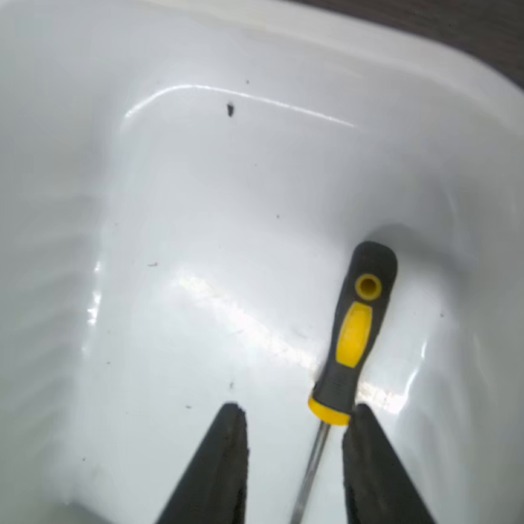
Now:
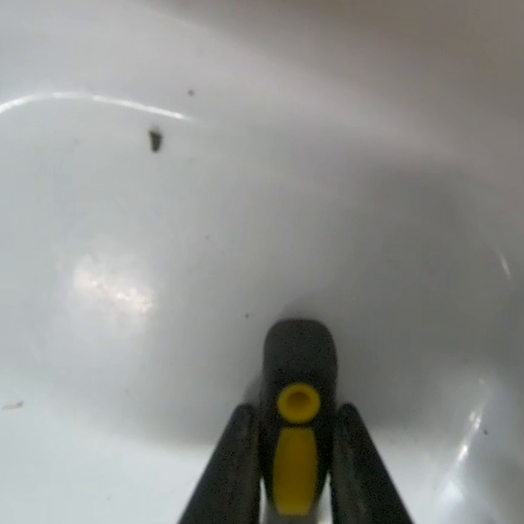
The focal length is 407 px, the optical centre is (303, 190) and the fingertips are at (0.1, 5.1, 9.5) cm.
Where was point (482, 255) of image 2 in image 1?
[428, 186]
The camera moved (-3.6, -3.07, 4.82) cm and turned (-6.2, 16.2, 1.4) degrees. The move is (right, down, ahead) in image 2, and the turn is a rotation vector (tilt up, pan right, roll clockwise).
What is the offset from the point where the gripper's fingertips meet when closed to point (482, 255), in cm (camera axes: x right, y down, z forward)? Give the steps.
In image 1: (428, 186)
Lens distortion: small
Without the rotation = (428, 186) rotated by (6.2, -16.2, -1.4) degrees = (309, 141)
Shift in x = 309 − 482 = -173 px
Pixels from centre = 309 − 303 = 6 px
Depth = (focal length × move right − pixels from centre × move ahead) ÷ shift = (407 × (-3.6) − 6 × 4.82) ÷ (-173) = (-1465.2 − 28.92) ÷ (-173) = -1494.12 ÷ (-173) = 8.6 cm
Right of the camera = (x − centre x) × depth ÷ focal length = (482 − 303) × 8.6 ÷ 407 = 3.8 cm
Down from the camera = (y − centre y) × depth ÷ focal length = (255 − 190) × 8.6 ÷ 407 = 1.4 cm
Offset = (right, down, depth) − fingertips = (3.8, 1.4, 8.6) − (0.1, 5.1, 9.5) = (3.7, -3.7, -0.9) cm
Would the fingertips close on that exact spot? no
